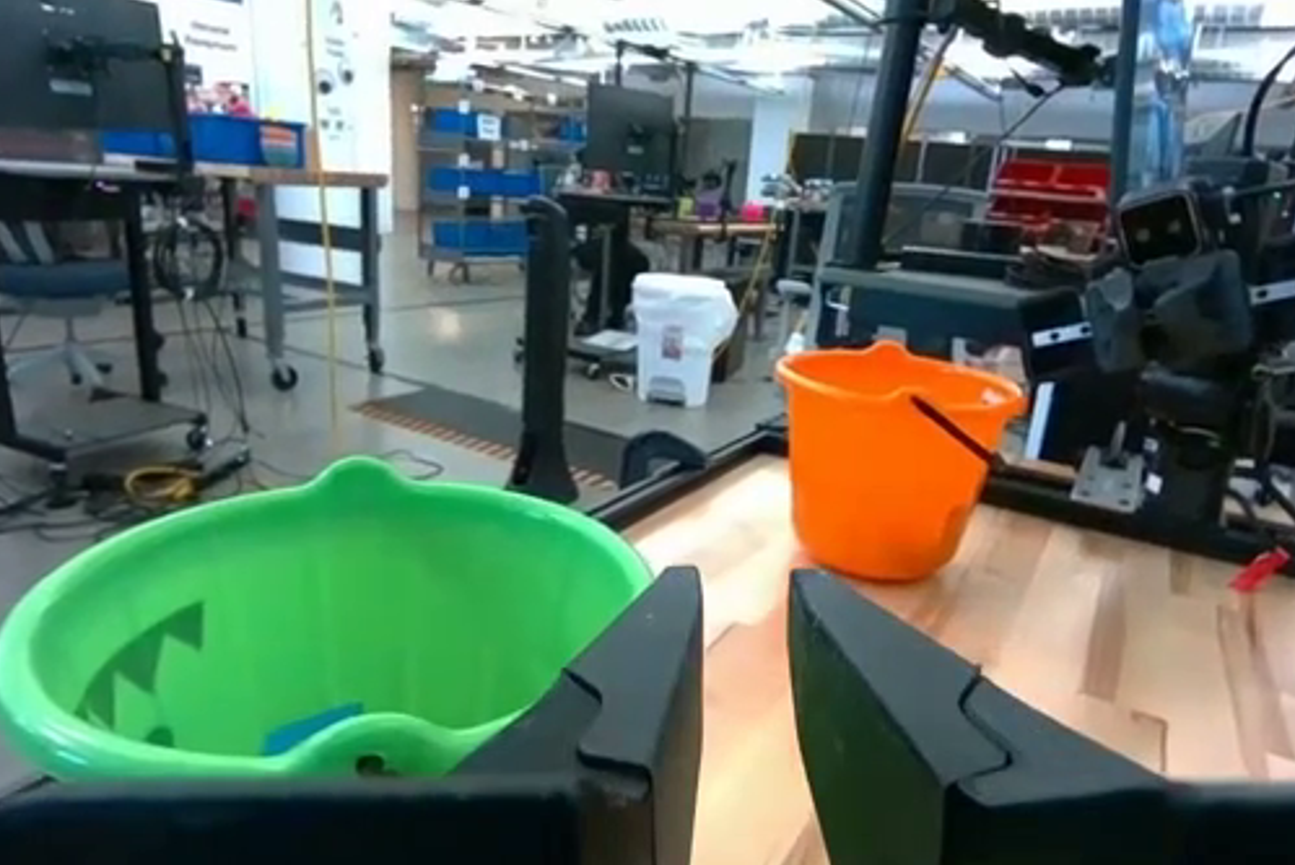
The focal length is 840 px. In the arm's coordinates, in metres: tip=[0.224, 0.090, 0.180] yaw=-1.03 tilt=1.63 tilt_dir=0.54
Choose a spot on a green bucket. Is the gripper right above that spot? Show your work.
Green bucket: pixel (328, 632)
Where the gripper would land: below the image
Offset right in the image ≈ -0.121 m
Offset up in the image ≈ 0.160 m
Image right, in the arm's axes = (cos(yaw), sin(yaw)) = (cos(-1.03), sin(-1.03)) = (0.515, -0.857)
Image up, in the arm's axes = (-sin(yaw), cos(yaw)) = (0.857, 0.515)
Move = offset right × image right + offset up × image up = -0.121 × (0.515, -0.857) + 0.160 × (0.857, 0.515) = (0.075, 0.186) m
Goal = tip + move = (0.224, 0.090) + (0.075, 0.186) = (0.299, 0.276) m
Distance to move = √(0.075² + 0.186²) = 0.201 m
Lined up (within 0.02 m)? 0.201 ≥ 0.02, so no
